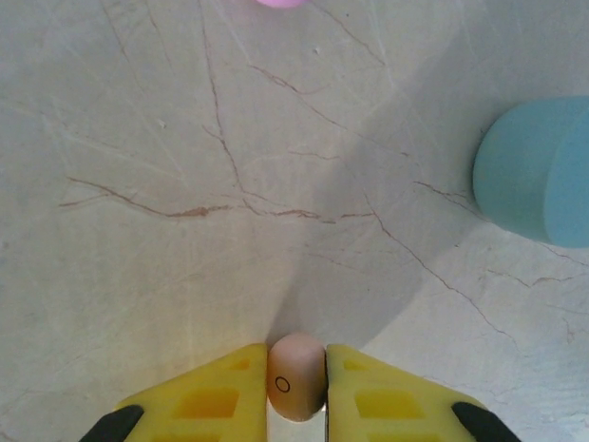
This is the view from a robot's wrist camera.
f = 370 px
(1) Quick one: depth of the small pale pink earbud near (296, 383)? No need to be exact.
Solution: around 84 mm
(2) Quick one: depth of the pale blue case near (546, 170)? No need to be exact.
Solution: around 88 mm
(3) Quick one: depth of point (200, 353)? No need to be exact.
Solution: around 86 mm
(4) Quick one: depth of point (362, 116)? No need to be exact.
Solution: around 88 mm
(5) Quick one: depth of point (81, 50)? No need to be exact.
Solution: around 60 mm
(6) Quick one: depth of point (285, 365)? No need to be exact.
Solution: around 85 mm
